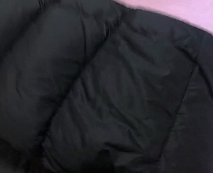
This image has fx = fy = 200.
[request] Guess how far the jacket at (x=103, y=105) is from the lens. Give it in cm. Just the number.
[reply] 12.0
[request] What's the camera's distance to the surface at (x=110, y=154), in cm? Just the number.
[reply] 10.5
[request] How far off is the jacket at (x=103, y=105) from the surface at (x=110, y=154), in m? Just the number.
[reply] 0.030
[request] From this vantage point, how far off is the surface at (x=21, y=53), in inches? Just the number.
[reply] 5.5
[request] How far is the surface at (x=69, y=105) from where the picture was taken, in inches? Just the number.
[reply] 5.0
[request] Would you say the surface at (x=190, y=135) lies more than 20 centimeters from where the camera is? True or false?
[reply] false
